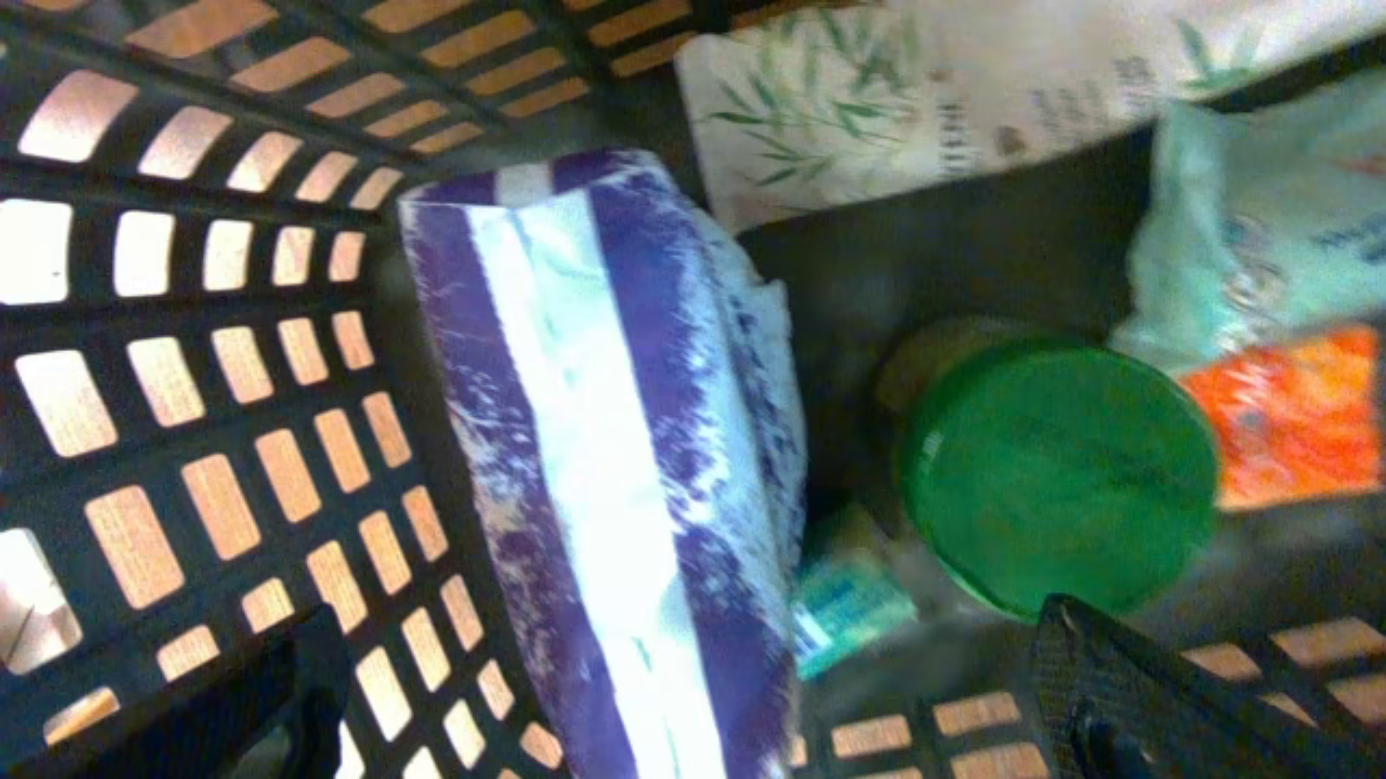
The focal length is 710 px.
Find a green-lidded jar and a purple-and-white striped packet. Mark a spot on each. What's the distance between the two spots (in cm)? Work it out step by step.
Green-lidded jar: at (1060, 481), depth ≈ 16.0 cm
Purple-and-white striped packet: at (618, 477), depth ≈ 13.3 cm
Difference across the image ≈ 9.8 cm
Depth difference = 16.0 − 13.3 = 2.7 cm
Straight-line distance = √(difference across the image² + depth difference²) = √(9.8² + 2.7²) = 10.2 cm
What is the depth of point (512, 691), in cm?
26.1
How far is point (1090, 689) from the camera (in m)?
0.08
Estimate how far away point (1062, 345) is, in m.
0.16
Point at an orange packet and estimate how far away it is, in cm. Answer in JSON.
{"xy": [1298, 412], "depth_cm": 20.4}
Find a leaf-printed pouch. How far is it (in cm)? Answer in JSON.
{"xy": [953, 98], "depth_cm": 18.1}
